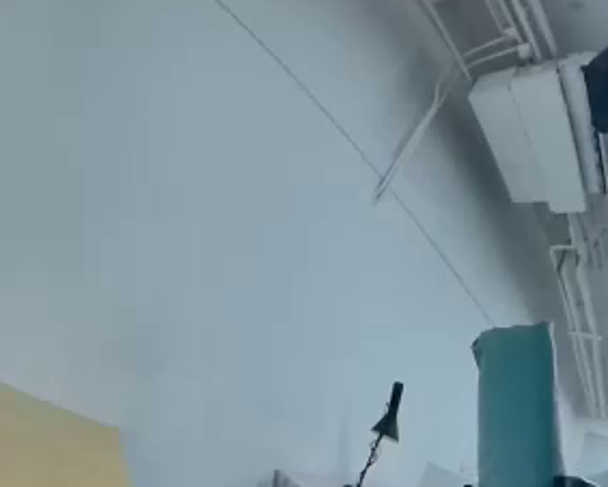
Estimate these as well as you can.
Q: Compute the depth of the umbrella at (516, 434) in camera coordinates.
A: ~0.15 m
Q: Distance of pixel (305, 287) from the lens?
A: ~1.39 m
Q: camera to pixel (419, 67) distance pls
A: ~1.85 m
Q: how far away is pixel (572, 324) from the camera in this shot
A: ~2.45 m
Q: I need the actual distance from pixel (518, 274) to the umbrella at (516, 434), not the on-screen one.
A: ~2.89 m
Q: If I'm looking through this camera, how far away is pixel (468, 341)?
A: ~2.02 m
